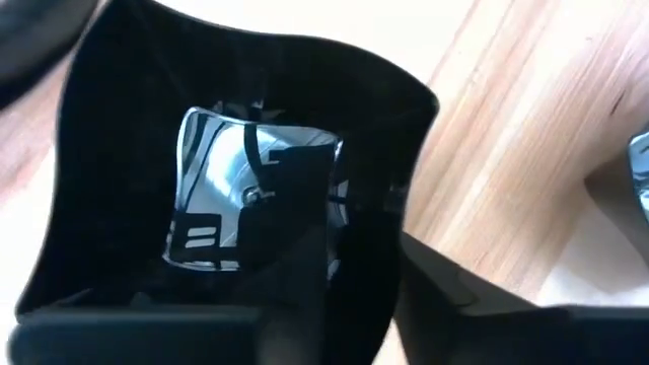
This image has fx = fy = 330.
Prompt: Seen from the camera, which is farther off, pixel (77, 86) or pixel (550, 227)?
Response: pixel (550, 227)

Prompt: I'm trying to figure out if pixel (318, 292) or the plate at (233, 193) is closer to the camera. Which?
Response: pixel (318, 292)

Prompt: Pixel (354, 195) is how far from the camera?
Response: about 118 millimeters

